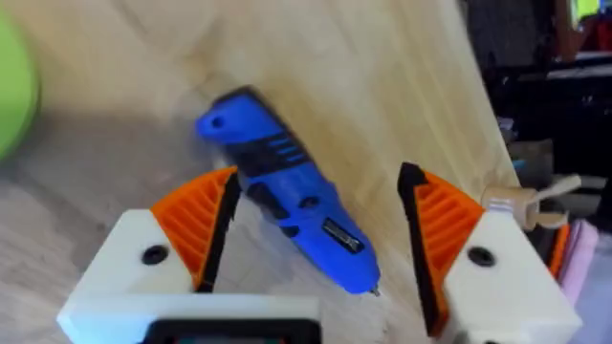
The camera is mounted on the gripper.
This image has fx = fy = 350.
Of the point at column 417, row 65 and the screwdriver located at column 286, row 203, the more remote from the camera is the point at column 417, row 65.
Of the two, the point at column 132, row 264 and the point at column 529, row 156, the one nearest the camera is the point at column 132, row 264.
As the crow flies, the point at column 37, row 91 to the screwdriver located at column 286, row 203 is 14.0 cm.
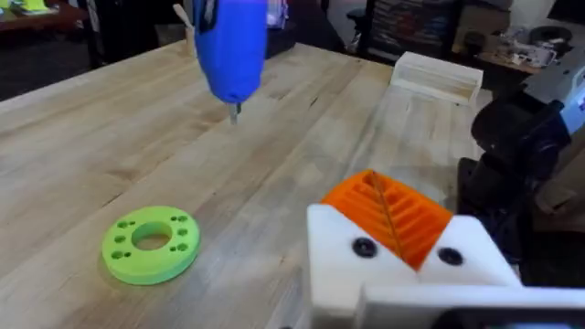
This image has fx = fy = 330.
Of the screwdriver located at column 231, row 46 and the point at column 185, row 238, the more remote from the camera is the point at column 185, row 238.
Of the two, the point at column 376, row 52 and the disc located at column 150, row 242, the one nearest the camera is the disc located at column 150, row 242.
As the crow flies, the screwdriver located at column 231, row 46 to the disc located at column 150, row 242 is 23.3 cm.
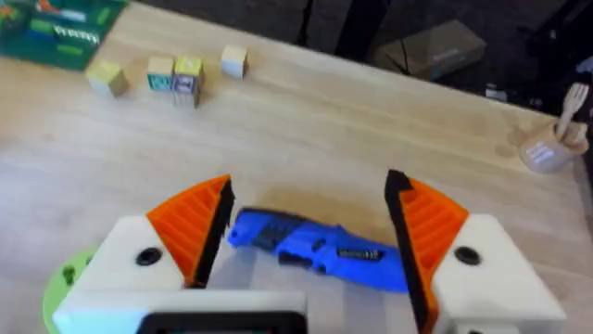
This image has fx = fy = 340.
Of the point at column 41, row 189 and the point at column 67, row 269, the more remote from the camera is the point at column 41, row 189.
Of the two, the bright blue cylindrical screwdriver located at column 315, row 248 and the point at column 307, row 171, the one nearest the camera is the bright blue cylindrical screwdriver located at column 315, row 248.
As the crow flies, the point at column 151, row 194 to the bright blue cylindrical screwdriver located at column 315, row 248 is 18.5 cm.
